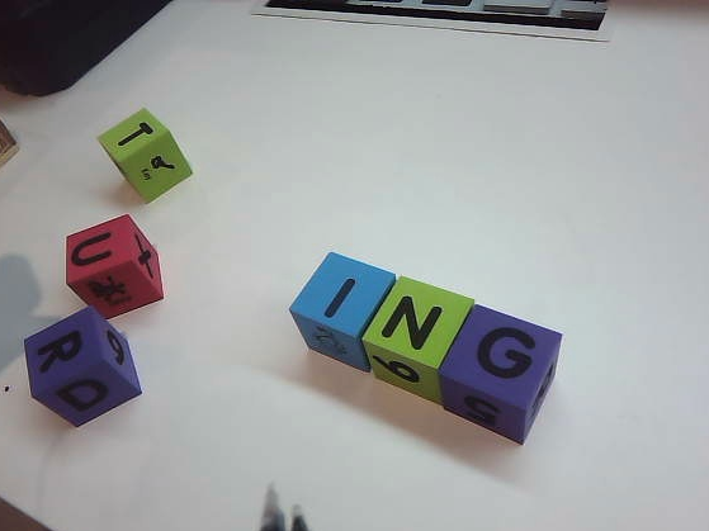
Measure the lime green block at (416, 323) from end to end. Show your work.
Physical size ≈ 6.6 cm
Endpoints: (396, 385), (430, 285)
Size in pixels = √((430 - 396)² + (385 - 285)²) = 106 px
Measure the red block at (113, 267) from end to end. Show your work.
Physical size ≈ 7.2 cm
Endpoints: (68, 284), (155, 252)
Size in pixels = √((155 - 68)² + (284 - 252)²) = 93 px
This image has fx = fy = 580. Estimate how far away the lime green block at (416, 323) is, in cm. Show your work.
Distance = focal length × physical size / size in pixels = 580 × 6.6 / 106 = 36.1 cm
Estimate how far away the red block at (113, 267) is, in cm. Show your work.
Distance = focal length × physical size / size in pixels = 580 × 7.2 / 93 = 44.9 cm
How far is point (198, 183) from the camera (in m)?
0.530
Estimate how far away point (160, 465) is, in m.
0.376
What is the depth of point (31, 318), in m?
0.476
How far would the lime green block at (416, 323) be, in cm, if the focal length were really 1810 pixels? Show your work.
Distance = focal length × physical size / size in pixels = 1810 × 6.6 / 106 = 112.7 cm
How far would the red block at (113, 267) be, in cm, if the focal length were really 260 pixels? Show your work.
Distance = focal length × physical size / size in pixels = 260 × 7.2 / 93 = 20.1 cm
